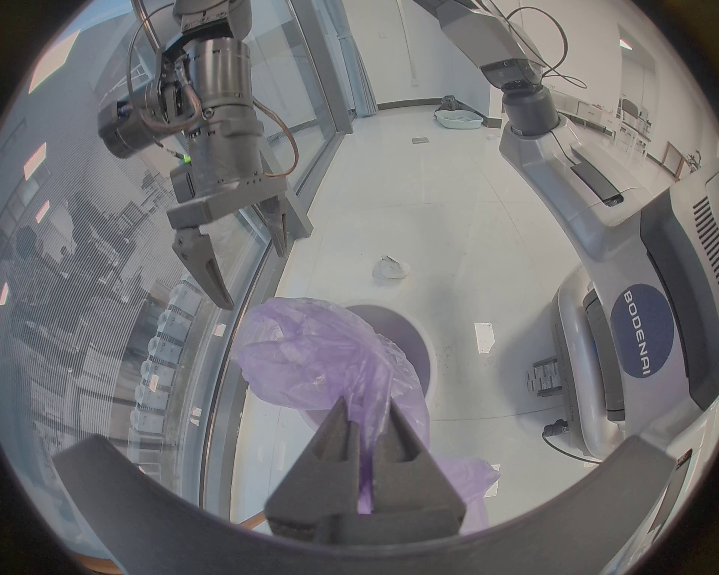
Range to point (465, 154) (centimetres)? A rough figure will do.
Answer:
Approximately 96 centimetres.
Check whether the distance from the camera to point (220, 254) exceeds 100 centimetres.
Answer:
No.
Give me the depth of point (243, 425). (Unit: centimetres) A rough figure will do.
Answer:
Approximately 45 centimetres.
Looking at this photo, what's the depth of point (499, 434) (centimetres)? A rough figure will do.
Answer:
Approximately 32 centimetres.
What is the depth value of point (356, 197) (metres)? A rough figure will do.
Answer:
Approximately 0.90 metres.
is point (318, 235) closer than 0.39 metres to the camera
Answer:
No.
